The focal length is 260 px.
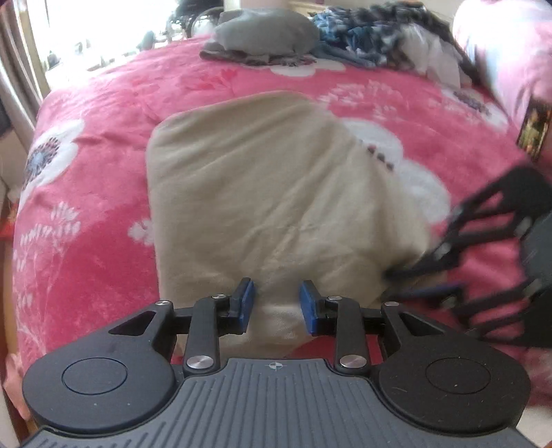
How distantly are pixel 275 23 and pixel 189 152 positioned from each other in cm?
51.9

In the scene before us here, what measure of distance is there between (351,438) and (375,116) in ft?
1.317

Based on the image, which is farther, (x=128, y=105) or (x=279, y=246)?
(x=128, y=105)

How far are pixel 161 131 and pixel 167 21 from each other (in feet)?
7.506

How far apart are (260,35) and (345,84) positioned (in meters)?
0.254

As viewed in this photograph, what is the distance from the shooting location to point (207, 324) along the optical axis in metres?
0.082

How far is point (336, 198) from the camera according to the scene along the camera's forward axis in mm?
195

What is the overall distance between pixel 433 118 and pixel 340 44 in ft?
1.530

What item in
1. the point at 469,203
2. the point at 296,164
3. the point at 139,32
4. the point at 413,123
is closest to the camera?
the point at 469,203

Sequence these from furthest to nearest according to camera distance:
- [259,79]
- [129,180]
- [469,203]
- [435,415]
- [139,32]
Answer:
[139,32] → [259,79] → [129,180] → [469,203] → [435,415]

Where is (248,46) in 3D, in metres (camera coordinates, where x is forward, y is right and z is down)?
(0.489, -0.068, -0.408)

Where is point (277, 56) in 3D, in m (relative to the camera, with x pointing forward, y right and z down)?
(0.523, -0.001, -0.401)

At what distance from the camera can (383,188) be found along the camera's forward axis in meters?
0.207

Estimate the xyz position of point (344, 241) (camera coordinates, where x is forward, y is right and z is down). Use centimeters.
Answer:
(17.2, 4.5, 1.2)

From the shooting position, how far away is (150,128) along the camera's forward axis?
1.070ft

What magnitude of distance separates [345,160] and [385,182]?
0.042m

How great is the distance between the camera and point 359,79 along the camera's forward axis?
45.8cm

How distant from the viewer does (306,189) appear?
19.9cm

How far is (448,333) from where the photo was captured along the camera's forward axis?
0.062m

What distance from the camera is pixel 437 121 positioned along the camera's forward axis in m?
0.366

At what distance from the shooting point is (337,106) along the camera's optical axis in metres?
0.367

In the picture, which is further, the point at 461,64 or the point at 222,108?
the point at 461,64

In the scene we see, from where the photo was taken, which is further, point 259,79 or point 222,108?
point 259,79
